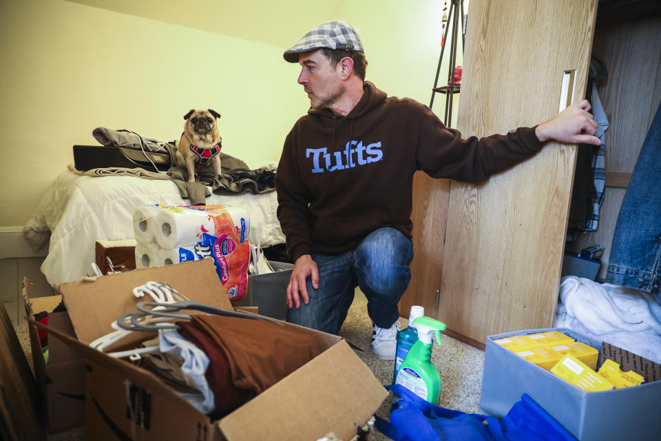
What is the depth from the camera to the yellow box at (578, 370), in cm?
78.4
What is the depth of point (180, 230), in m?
1.230
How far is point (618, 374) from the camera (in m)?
0.798
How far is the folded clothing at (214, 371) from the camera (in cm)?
58.9
